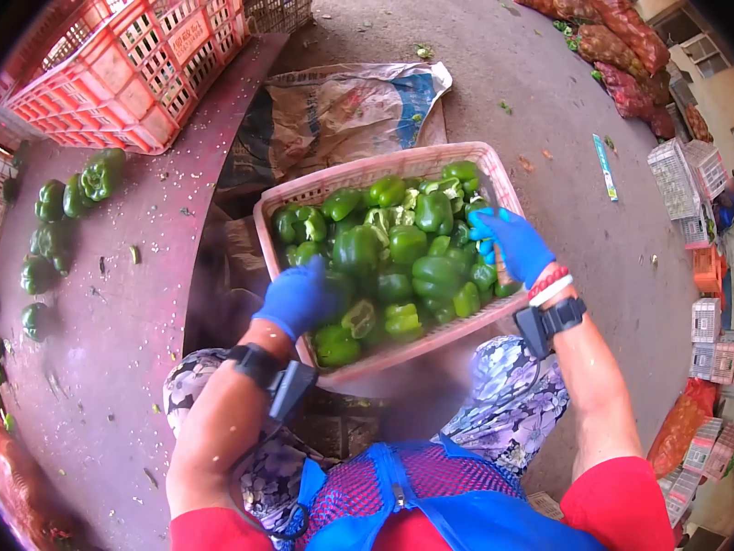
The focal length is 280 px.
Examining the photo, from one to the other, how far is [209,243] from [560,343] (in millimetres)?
719

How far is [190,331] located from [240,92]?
0.619m

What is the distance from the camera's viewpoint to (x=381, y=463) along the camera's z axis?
0.818ft

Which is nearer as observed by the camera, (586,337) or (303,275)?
(586,337)

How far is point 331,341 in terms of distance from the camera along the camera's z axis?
1.564 feet

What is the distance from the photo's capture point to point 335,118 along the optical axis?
0.771 meters

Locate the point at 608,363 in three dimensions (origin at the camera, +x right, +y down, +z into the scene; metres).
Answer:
(0.284, 0.097, 0.229)

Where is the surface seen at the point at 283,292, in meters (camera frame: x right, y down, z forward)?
(-0.104, 0.021, 0.341)

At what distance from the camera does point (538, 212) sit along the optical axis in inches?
34.23

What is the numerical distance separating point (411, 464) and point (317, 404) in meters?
0.508

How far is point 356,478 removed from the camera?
0.229 metres

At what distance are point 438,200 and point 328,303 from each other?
0.292 meters

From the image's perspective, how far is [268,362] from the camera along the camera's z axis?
276 mm

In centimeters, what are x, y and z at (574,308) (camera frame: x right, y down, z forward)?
(24.9, 3.5, 27.2)

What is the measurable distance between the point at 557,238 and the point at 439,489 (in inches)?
39.07

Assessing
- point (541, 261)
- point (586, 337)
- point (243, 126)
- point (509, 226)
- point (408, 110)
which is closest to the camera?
point (586, 337)

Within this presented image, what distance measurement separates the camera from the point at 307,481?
0.262 metres

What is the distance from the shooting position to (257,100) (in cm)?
69.3

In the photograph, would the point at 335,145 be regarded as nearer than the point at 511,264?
No

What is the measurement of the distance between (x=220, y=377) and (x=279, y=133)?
0.713 metres

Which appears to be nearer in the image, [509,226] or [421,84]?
[509,226]

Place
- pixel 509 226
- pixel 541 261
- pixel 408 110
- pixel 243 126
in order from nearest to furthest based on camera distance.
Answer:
pixel 541 261 → pixel 509 226 → pixel 243 126 → pixel 408 110

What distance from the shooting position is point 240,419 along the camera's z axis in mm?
228
